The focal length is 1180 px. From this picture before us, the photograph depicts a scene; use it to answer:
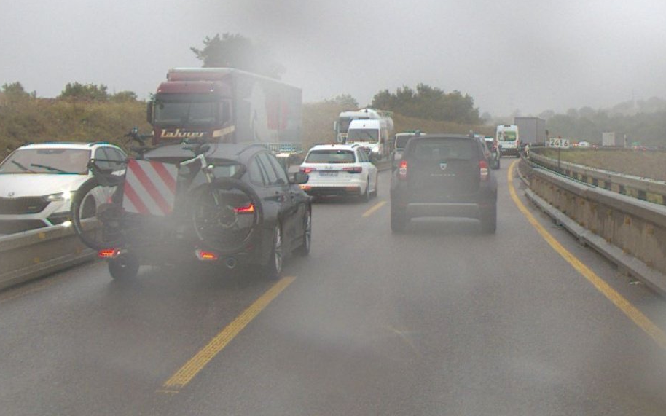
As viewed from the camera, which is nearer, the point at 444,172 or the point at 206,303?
the point at 206,303

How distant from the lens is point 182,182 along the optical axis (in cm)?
1114

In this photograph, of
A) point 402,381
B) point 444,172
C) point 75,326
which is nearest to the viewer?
point 402,381

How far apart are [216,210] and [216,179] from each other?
27 cm

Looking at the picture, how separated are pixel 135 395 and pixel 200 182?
164 inches

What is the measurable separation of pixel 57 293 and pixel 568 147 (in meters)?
21.5

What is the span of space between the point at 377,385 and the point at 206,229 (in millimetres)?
4091

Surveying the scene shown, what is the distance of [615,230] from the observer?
1498 centimetres

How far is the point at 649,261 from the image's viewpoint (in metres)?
11.7

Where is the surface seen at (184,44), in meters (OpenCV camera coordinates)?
(-1.38, -1.46, 11.08)

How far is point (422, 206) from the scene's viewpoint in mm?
18930

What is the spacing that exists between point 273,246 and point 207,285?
2.30ft

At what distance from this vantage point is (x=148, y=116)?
80.1 meters

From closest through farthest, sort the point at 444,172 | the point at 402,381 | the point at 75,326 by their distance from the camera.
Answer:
the point at 402,381 → the point at 75,326 → the point at 444,172

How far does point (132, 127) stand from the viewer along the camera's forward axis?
7478 centimetres

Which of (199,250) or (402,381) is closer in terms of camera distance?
(402,381)

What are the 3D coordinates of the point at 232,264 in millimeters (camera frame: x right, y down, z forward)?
(-940, 497, 11189)

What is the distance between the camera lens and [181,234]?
11157 mm

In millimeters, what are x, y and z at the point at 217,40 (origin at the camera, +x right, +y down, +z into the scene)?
(-1084, -1501, 11122)

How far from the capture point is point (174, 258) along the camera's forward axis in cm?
1109

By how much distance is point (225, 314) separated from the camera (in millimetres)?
11144

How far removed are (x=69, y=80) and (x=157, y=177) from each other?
1155mm
